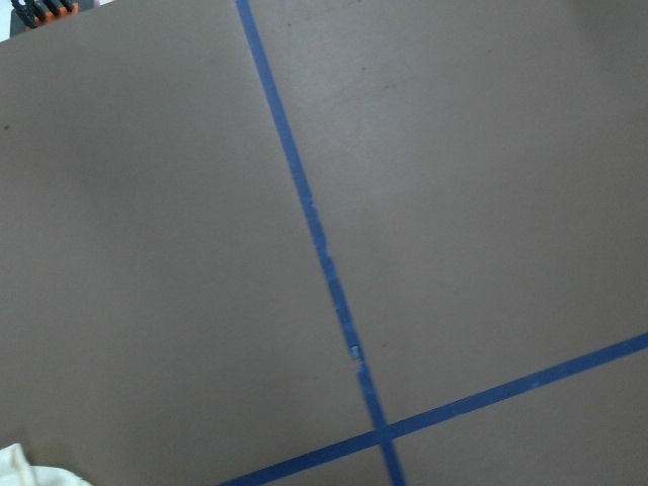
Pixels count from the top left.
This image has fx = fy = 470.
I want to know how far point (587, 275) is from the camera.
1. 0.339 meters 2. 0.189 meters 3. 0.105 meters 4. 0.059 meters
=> 1
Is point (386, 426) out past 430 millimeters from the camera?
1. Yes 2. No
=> 2
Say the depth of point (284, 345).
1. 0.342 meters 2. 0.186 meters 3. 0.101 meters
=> 1
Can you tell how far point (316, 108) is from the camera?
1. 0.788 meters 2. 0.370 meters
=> 2
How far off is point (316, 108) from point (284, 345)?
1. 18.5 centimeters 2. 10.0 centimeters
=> 1
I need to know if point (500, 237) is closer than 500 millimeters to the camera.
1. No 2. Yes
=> 2
